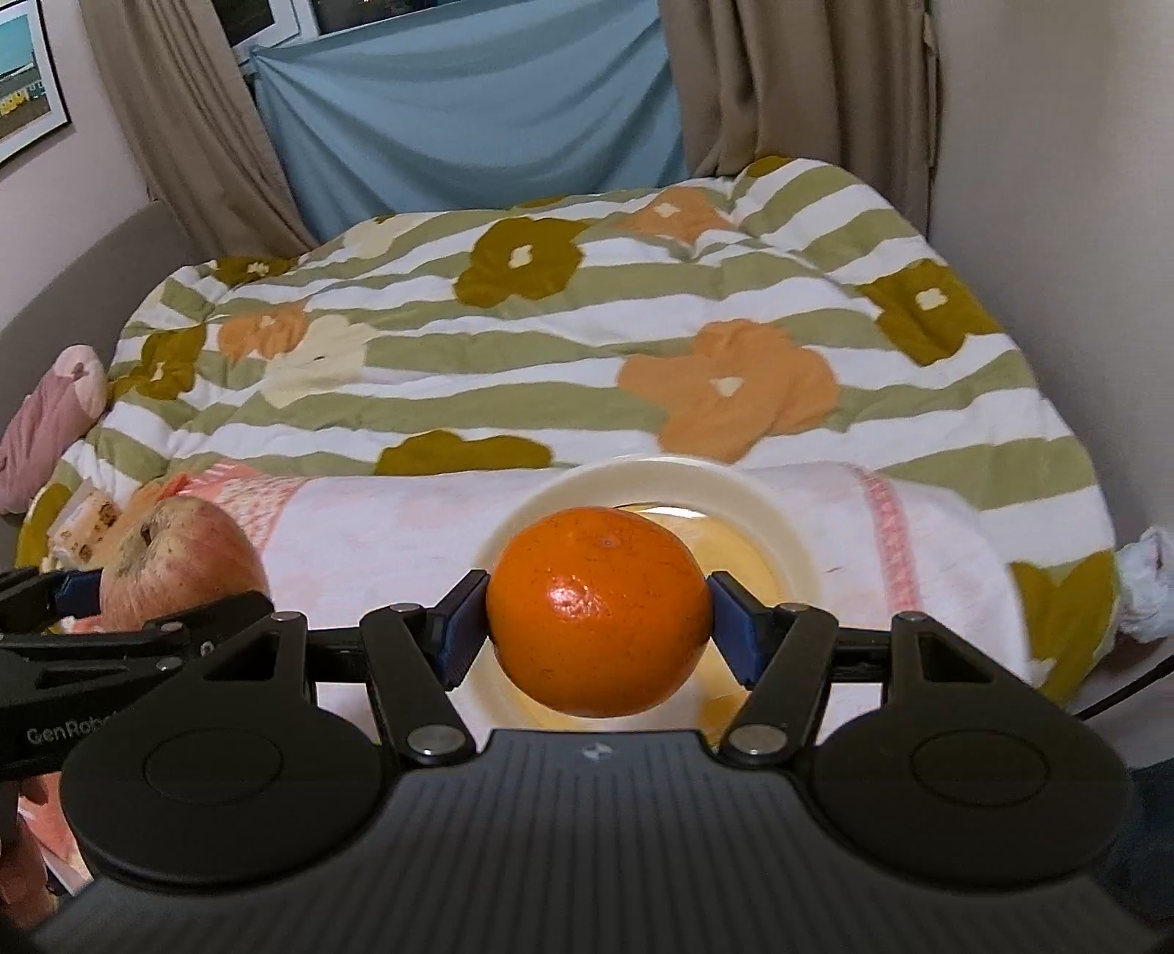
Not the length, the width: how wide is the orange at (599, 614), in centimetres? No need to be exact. 5 centimetres.
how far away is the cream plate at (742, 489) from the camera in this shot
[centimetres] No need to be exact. 31 centimetres.
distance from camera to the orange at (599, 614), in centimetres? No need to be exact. 11 centimetres.
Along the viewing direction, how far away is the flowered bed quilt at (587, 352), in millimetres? 764 millimetres.
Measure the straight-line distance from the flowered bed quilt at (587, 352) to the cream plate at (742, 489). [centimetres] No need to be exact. 49 centimetres.
